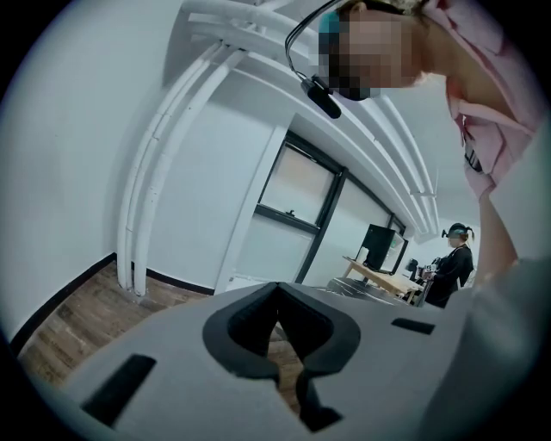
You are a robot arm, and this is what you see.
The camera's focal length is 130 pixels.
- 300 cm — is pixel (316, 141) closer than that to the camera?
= Yep
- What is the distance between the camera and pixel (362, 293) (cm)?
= 56.5
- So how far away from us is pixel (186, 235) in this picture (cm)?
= 88.1
